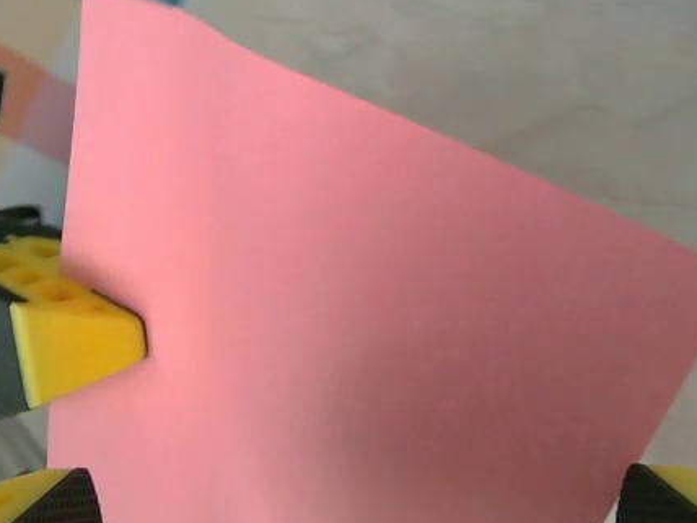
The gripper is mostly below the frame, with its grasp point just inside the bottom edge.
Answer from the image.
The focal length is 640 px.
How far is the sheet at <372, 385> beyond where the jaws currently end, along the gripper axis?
49 mm
